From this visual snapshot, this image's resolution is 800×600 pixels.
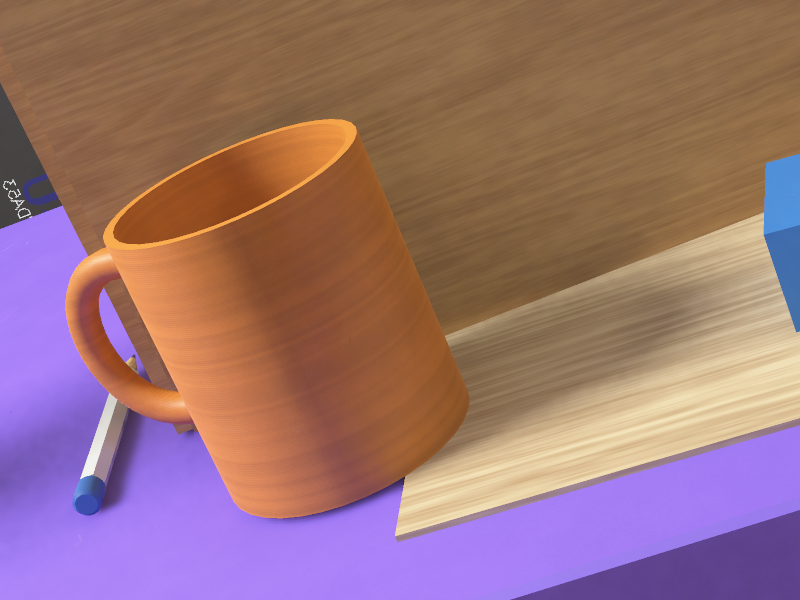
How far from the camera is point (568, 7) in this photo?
49.2cm

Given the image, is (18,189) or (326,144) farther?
(18,189)

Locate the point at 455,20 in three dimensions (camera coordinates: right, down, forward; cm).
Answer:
(1.7, -8.3, 49.2)

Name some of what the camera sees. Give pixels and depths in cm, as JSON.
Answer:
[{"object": "pencil", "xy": [102, 454], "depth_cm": 53.5}]

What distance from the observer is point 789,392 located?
1.355 ft

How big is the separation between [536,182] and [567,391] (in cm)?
8.0

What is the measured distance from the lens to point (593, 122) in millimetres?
505

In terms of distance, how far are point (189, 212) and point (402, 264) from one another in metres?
0.074

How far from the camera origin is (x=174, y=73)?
493 mm

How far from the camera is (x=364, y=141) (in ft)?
1.653

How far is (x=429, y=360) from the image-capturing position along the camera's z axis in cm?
45.8

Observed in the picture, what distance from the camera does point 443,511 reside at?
427mm

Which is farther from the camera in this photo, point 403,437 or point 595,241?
point 595,241

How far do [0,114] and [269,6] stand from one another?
64.0 cm

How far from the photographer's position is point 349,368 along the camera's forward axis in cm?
43.9

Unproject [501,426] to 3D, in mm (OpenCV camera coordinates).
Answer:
(28, 35, 457)

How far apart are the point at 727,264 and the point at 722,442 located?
102mm

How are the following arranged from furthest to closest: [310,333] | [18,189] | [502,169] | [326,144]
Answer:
[18,189] > [502,169] > [326,144] > [310,333]
